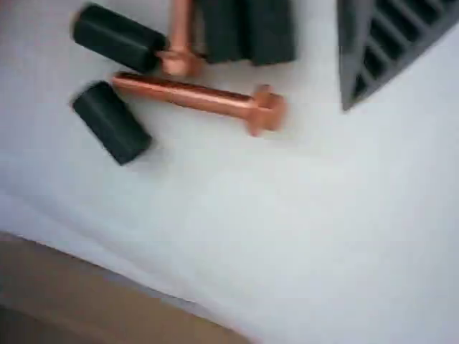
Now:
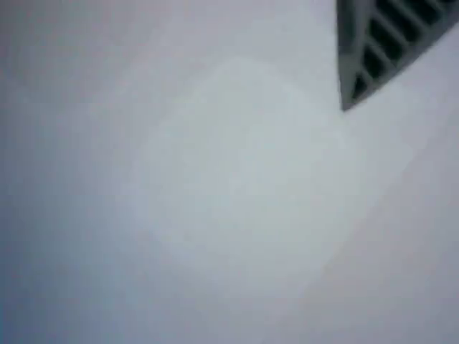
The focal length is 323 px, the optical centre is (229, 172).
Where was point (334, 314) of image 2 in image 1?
out of view
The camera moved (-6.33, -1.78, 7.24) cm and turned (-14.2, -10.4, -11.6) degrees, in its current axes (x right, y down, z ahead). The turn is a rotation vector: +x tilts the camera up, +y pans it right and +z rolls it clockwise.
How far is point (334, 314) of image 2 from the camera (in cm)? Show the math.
Same point in image 1: out of view, so can't triangulate
Depth by eye ≈ 19.6 cm
